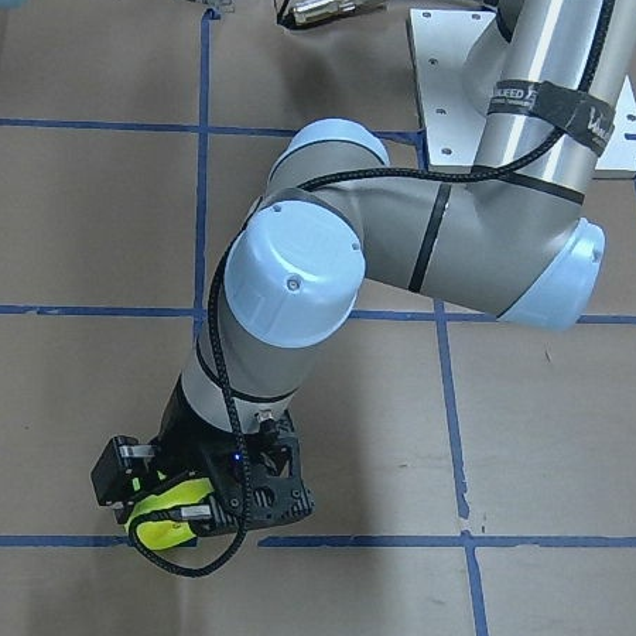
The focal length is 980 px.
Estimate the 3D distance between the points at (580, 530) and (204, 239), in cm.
46.5
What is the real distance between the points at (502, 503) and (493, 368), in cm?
14.2
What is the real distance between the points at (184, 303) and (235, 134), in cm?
23.3
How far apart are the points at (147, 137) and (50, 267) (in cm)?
20.0
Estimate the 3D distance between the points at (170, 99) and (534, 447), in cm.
55.6
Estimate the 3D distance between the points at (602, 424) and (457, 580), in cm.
22.2
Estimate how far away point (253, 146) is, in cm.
108.8
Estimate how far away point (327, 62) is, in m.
1.142
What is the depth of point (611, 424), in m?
0.933
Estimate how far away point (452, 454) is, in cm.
90.7
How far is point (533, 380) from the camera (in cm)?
95.2
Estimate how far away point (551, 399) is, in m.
0.939
